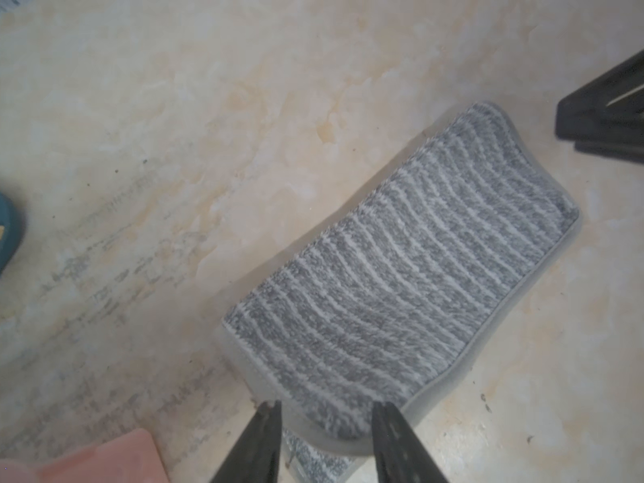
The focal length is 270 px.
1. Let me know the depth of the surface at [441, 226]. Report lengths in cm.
19.4 cm, roughly.
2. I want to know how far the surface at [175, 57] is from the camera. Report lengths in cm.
Maybe 23.2 cm.
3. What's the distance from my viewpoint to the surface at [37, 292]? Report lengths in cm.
Maybe 18.0 cm.
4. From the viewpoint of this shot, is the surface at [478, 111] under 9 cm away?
No.
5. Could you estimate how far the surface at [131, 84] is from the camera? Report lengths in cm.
I'd estimate 22.4 cm.
